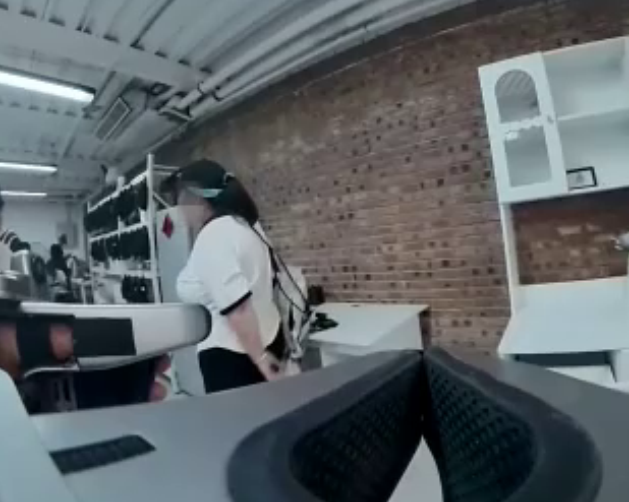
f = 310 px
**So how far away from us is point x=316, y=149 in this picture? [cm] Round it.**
Somewhere near 216cm.

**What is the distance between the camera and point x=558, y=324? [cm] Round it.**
About 91cm from the camera.

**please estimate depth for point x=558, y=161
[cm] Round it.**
It's about 90cm away.

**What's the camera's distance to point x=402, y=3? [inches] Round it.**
That's 53in.

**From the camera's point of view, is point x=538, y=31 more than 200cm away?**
no

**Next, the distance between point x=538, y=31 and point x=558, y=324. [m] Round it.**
My estimate is 1.50m.

